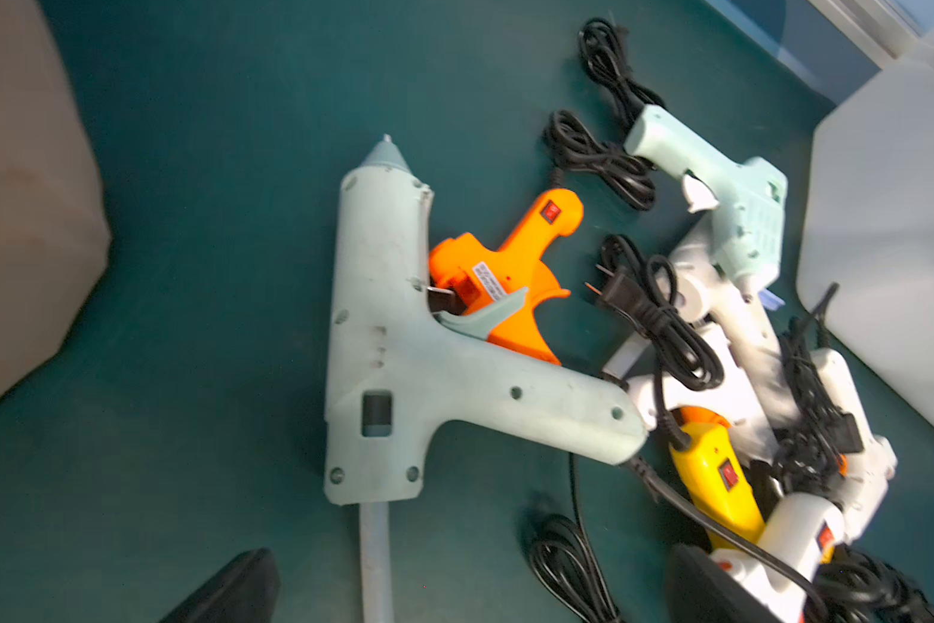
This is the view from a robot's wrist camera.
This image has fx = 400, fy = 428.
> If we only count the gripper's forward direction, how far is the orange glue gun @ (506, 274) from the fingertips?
12.9 centimetres along the approach axis.
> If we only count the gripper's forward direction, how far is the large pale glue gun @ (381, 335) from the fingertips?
7.2 centimetres along the approach axis.
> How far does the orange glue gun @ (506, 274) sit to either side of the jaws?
1.5 centimetres to the right to line up with the orange glue gun @ (506, 274).
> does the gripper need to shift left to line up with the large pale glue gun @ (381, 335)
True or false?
true
